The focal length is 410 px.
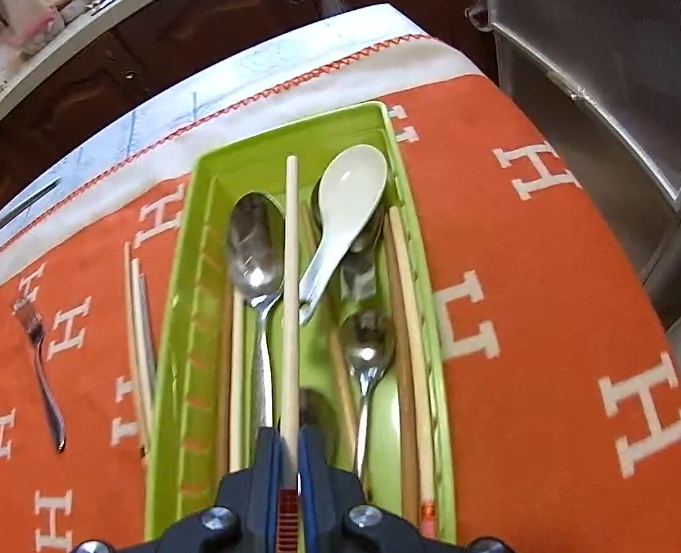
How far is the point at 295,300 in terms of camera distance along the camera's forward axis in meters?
0.138

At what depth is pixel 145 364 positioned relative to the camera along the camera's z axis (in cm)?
21.3

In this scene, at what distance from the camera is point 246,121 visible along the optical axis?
0.315m

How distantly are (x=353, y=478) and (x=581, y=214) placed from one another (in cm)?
18.6

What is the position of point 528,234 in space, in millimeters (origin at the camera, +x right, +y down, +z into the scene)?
(99, -24, 195)

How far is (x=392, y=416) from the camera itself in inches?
6.50

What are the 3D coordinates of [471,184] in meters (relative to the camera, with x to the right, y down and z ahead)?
(0.076, -0.054, 0.221)

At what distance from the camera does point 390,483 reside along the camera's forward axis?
0.150 m

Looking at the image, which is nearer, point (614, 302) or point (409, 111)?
point (614, 302)

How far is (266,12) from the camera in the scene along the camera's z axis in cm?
66.0

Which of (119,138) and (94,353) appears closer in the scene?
(94,353)

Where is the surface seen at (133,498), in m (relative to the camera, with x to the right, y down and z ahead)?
(-0.112, 0.120, 0.175)

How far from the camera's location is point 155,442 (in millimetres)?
139

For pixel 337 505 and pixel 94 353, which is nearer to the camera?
pixel 337 505

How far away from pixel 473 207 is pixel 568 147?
0.673m

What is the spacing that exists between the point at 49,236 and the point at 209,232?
0.255 metres

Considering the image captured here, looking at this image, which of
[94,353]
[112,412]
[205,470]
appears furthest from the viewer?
[94,353]

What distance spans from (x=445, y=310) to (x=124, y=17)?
2.548ft

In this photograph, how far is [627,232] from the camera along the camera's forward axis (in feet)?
1.956

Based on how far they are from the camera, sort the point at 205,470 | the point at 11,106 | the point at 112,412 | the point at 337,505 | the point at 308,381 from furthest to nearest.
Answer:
the point at 11,106 → the point at 112,412 → the point at 308,381 → the point at 205,470 → the point at 337,505

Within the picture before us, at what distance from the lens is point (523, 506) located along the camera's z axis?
5.21 inches

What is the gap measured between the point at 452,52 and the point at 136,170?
0.983ft

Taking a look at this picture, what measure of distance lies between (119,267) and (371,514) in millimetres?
268
